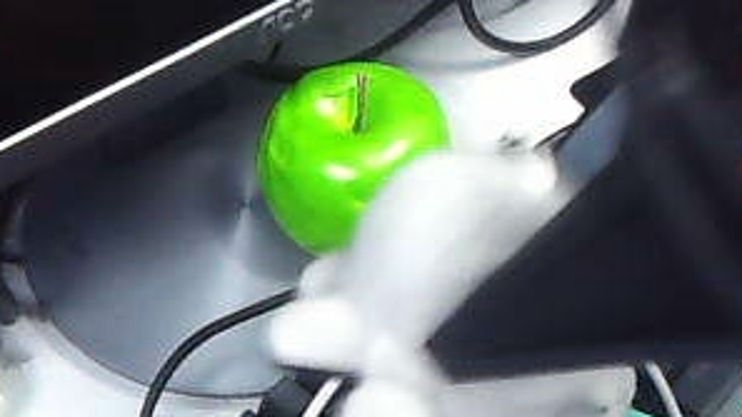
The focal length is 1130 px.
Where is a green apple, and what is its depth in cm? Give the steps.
Location: (351, 123)
Endpoints: (273, 211), (409, 75)
Size in pixels = √((409 - 273)² + (211 - 75)²) = 192 px
Physical size ≈ 7.8 cm
Depth = focal length × physical size / size in pixels = 1130 × 7.8 / 192 = 45.9 cm
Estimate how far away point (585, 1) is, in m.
0.621
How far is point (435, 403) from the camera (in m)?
0.231
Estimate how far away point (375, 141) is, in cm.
44.1
